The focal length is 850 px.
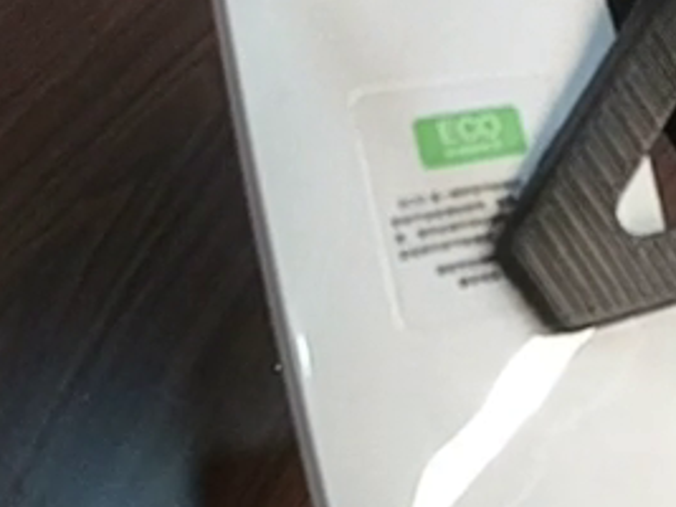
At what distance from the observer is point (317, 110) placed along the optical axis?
103 millimetres

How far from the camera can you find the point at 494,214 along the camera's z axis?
0.340ft

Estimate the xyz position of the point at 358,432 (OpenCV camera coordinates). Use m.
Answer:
(0.002, 0.021, 0.098)

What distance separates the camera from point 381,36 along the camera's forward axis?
0.106m

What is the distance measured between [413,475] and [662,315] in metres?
0.040

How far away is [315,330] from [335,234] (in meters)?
0.012

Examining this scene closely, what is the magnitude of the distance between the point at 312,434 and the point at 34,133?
228 mm

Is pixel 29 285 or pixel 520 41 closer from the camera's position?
pixel 520 41

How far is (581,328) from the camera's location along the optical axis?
0.335ft

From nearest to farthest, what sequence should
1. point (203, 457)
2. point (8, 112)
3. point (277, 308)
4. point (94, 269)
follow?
point (277, 308), point (203, 457), point (94, 269), point (8, 112)

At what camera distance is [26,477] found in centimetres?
22.9

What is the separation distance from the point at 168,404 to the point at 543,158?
0.173 m

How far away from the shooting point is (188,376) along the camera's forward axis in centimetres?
25.6

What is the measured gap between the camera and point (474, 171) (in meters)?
0.104

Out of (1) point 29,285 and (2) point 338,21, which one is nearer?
(2) point 338,21

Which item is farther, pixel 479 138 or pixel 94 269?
pixel 94 269

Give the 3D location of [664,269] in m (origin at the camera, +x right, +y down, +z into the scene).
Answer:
(0.041, 0.002, 0.101)

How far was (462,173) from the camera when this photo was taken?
10.4 centimetres

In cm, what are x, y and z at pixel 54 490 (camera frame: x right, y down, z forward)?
(-8.2, 6.6, 22.9)

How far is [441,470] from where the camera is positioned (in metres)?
0.099

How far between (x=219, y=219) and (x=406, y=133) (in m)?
0.189

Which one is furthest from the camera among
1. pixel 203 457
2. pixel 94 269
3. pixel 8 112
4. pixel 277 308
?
pixel 8 112

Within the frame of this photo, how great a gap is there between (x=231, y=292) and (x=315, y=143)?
176mm
